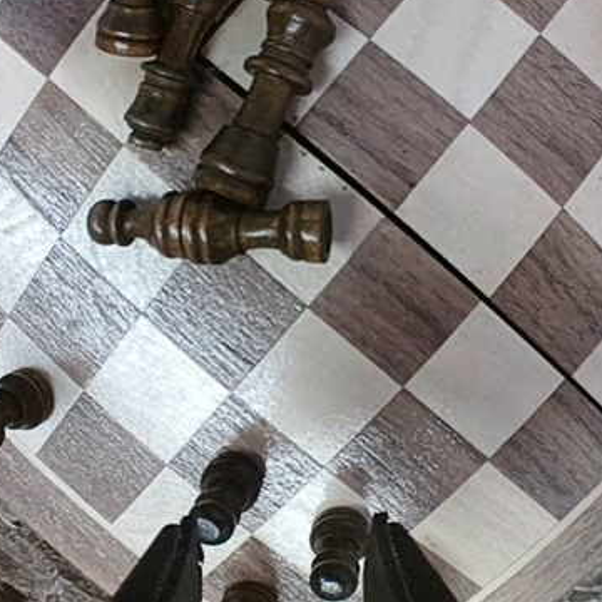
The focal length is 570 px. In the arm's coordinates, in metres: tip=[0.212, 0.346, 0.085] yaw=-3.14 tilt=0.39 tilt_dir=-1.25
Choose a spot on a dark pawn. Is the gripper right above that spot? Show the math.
Dark pawn: pixel (22, 398)
Where the gripper would land: (307, 448)
Offset right in the picture ≈ -0.075 m
Offset up in the picture ≈ 0.011 m
Picture right, in the arm's axes = (cos(yaw), sin(yaw)) = (cos(-3.14), sin(-3.14)) = (-1.000, -0.002)
Picture up, in the arm's axes = (-sin(yaw), cos(yaw)) = (0.002, -1.000)
Move = offset right · picture right + offset up · picture up = -0.075 · (-1.000, -0.002) + 0.011 · (0.002, -1.000) = (0.075, -0.011) m
Target = tip + move = (0.212, 0.346) + (0.075, -0.011) = (0.287, 0.335) m
Distance to move = √(0.075² + (-0.011)²) = 0.076 m
Lined up (within 0.02 m)? 0.076 ≥ 0.02, so no
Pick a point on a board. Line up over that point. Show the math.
Board: pixel (554, 298)
Where the gripper would land: (307, 448)
Offset right in the picture ≈ 0.061 m
Offset up in the picture ≈ 0.039 m
Picture right, in the arm's axes = (cos(yaw), sin(yaw)) = (cos(-3.14), sin(-3.14)) = (-1.000, -0.002)
Picture up, in the arm's axes = (-sin(yaw), cos(yaw)) = (0.002, -1.000)
Move = offset right · picture right + offset up · picture up = 0.061 · (-1.000, -0.002) + 0.039 · (0.002, -1.000) = (-0.061, -0.039) m
Target = tip + move = (0.212, 0.346) + (-0.061, -0.039) = (0.151, 0.307) m
Distance to move = √((-0.061)² + (-0.039)²) = 0.072 m
Lined up before moving (within 0.02 m)? 0.072 ≥ 0.02, so no
